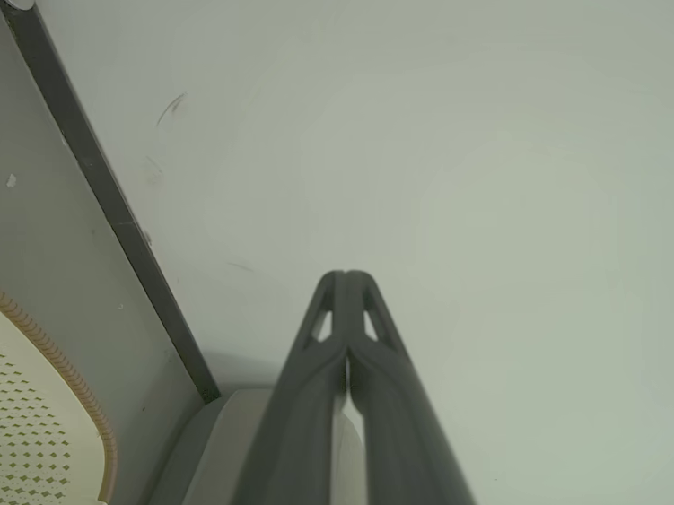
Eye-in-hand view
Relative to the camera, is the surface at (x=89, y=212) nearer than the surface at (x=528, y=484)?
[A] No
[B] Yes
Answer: [B] Yes
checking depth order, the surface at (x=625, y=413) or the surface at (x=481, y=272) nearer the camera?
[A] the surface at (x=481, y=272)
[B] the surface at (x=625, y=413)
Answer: [A] the surface at (x=481, y=272)
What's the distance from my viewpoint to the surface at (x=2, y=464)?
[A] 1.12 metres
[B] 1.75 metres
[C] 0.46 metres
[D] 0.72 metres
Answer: [C] 0.46 metres
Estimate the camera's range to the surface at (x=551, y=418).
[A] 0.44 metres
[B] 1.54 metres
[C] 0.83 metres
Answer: [C] 0.83 metres
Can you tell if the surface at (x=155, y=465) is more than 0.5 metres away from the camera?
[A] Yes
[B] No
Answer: [A] Yes
